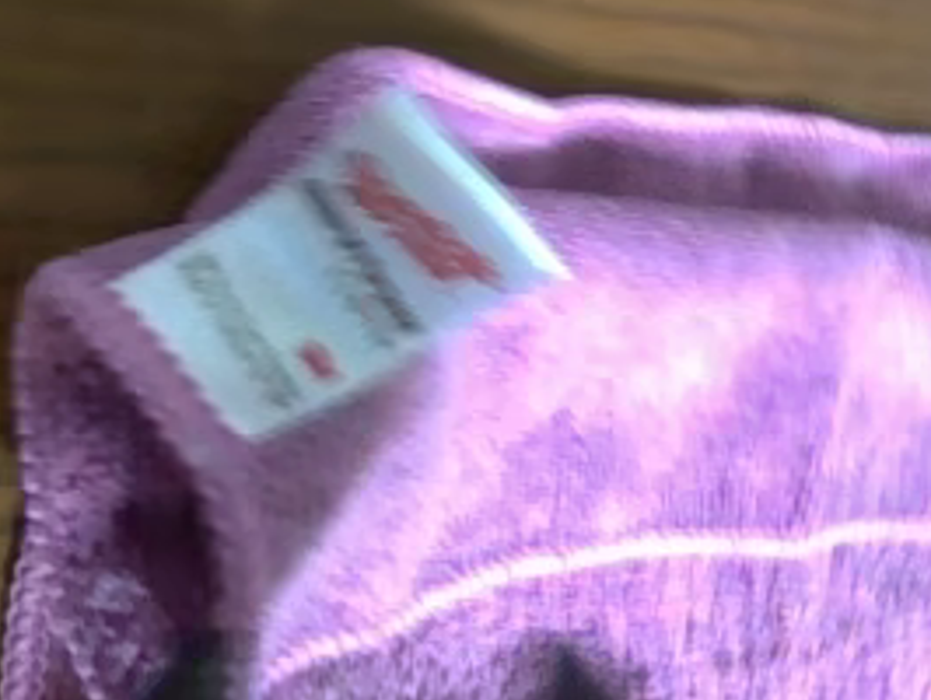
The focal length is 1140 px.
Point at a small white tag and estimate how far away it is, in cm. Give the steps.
Location: (386, 243)
Endpoints: (196, 379), (487, 173)
Span in the image = √((487 − 196)² + (379 − 173)²) = 357 px
Real span ≈ 3.3 cm
Depth = focal length × real span ÷ span in the image = 1140 × 3.3 ÷ 357 = 10.5 cm
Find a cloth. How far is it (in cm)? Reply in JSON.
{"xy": [817, 460], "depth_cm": 20.5}
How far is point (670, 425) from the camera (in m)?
0.179
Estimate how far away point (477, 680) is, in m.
0.165
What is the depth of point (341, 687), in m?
0.152
